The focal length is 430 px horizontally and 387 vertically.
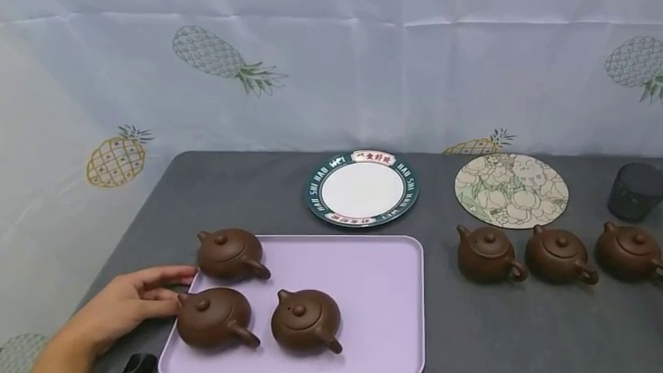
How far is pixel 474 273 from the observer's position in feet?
1.813

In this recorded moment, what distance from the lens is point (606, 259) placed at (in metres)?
0.518

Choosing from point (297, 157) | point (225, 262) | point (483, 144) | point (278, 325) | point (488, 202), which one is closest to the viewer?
point (278, 325)

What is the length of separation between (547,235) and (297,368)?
35.9 centimetres

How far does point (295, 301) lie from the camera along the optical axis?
1.683 ft

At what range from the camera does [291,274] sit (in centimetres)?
60.2

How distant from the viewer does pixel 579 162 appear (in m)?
0.696

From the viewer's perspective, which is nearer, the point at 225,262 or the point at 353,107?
the point at 225,262

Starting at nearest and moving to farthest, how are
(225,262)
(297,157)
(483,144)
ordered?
1. (225,262)
2. (483,144)
3. (297,157)

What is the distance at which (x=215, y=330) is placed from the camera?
1.690ft

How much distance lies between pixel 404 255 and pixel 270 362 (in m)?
0.215

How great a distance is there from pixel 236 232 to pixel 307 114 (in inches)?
9.50

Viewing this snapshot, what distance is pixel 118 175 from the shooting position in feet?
2.723

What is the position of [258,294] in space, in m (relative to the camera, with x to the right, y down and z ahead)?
(-0.092, 0.157, 0.588)

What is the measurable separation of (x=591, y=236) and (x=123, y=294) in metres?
0.614

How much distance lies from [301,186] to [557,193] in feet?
1.368

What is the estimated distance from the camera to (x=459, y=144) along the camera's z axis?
720mm

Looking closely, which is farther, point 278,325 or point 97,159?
point 97,159

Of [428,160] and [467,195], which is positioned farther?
[428,160]

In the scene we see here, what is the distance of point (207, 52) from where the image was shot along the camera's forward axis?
64.6cm

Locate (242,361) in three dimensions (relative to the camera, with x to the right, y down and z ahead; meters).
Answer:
(-0.099, 0.225, 0.525)

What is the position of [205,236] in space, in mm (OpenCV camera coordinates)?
(-165, 73, 614)

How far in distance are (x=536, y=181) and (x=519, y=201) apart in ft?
0.205
